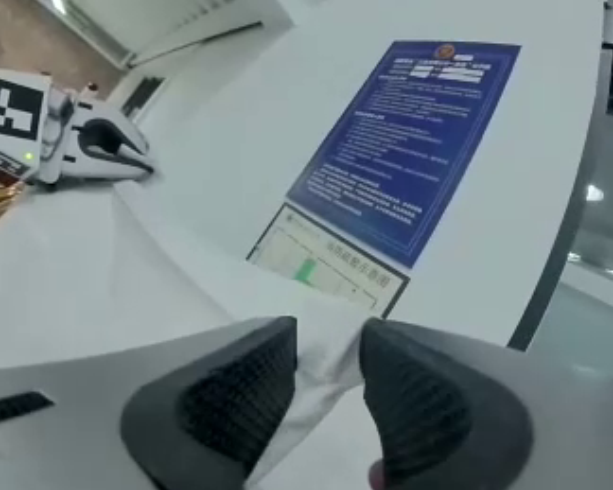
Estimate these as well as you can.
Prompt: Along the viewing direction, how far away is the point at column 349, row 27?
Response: Roughly 27.3 inches from the viewpoint.

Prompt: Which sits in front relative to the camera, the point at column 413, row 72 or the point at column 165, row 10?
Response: the point at column 413, row 72

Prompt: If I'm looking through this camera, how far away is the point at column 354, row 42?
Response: The camera is 25.3 inches from the point at column 354, row 42.

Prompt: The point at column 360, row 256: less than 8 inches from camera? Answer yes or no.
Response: no

